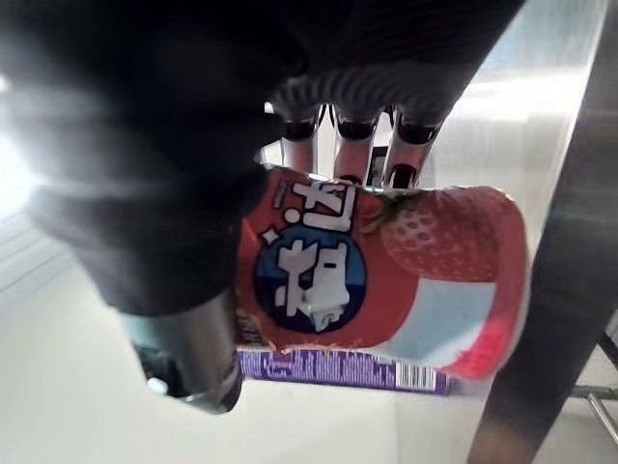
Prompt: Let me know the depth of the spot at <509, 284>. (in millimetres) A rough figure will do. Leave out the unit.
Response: 78

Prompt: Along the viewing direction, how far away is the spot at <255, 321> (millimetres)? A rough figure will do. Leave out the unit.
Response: 84

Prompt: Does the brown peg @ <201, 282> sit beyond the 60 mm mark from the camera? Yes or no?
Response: Brown peg not visible

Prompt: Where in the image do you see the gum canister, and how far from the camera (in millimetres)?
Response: <386, 280>, 82 mm

